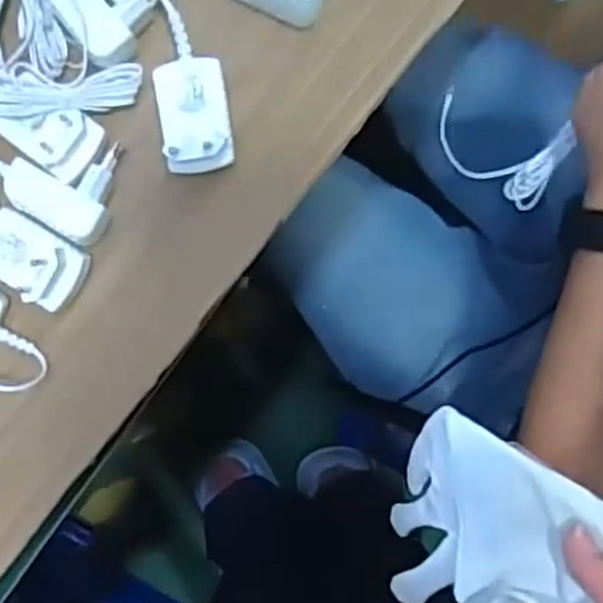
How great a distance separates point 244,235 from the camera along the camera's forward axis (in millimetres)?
474

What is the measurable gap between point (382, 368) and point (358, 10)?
32.4 cm

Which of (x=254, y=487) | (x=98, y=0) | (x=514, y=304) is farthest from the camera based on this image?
(x=254, y=487)

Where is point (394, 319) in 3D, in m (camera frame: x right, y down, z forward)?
(0.081, 0.018, 0.716)

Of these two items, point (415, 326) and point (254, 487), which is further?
point (254, 487)

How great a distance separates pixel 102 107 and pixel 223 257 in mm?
110

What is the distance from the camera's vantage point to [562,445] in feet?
1.579

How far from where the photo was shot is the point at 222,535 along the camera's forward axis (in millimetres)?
1121

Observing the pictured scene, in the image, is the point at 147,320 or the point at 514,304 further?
the point at 514,304

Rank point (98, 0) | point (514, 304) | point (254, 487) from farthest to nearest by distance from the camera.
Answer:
point (254, 487) > point (514, 304) > point (98, 0)

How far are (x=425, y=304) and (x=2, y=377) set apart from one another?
1.238 ft

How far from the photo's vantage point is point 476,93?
2.433 feet

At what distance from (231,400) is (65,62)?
0.800 m

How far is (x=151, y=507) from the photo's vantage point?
47.14 inches

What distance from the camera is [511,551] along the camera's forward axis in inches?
14.08

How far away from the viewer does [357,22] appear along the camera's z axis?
19.10 inches

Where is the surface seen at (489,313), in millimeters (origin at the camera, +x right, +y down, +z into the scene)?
(154, 11, 678)

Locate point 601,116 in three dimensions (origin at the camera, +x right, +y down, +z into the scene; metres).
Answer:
(0.162, -0.099, 0.463)

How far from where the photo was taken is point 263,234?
18.60 inches

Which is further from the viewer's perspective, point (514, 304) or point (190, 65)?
point (514, 304)

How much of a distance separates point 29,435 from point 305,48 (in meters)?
0.289

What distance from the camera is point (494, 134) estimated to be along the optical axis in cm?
73.9

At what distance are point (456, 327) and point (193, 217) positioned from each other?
0.295m
